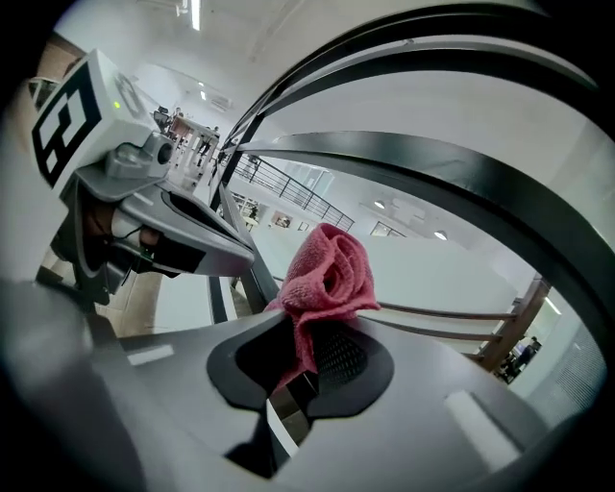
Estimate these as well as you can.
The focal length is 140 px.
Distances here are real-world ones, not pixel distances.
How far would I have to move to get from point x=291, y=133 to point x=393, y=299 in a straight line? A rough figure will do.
Approximately 5.0 m.
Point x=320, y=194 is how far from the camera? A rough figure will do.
Approximately 5.9 m.
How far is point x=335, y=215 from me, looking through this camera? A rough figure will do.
Approximately 6.7 m.
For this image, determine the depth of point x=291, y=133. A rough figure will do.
Approximately 4.0 m.
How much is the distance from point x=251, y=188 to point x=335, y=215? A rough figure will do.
Approximately 4.1 m.
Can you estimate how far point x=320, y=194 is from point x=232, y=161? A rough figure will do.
Approximately 5.6 m.
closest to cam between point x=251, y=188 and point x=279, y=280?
Point x=279, y=280.
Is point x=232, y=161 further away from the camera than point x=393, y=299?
No.
